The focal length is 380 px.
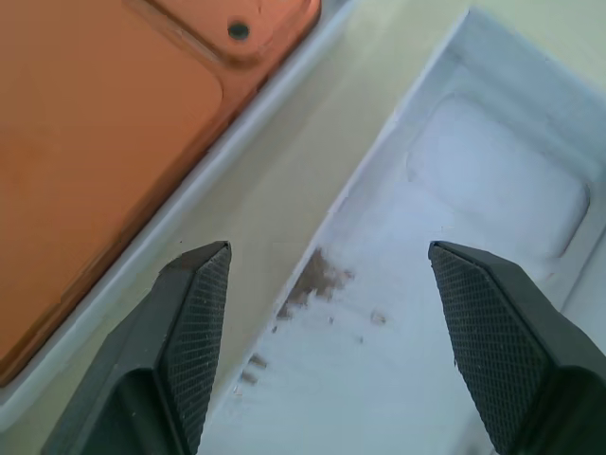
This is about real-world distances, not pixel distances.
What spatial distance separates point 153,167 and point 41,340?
0.056 metres

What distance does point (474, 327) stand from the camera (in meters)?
0.079

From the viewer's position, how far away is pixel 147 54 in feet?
0.392

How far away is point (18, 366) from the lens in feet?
0.323

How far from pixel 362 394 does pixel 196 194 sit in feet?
0.297

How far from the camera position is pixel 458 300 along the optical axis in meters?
0.087

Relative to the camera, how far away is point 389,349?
136 mm

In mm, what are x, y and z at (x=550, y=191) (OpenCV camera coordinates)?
(108, -15, 159)

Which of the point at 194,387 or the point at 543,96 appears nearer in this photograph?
the point at 194,387

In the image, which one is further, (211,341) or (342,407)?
(342,407)

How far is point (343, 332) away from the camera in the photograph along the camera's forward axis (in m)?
0.136

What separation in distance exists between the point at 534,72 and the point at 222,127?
0.129 m

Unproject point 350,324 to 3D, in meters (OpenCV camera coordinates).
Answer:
(0.019, 0.036, 0.137)

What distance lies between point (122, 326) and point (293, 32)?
111 millimetres

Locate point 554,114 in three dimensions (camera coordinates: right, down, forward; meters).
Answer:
(0.108, -0.047, 0.156)

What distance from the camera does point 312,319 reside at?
136 millimetres

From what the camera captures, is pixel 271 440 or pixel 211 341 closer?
pixel 211 341

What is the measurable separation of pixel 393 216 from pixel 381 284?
0.089ft

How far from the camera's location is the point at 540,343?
0.197ft

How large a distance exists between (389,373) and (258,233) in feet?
0.228

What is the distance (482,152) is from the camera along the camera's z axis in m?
0.156
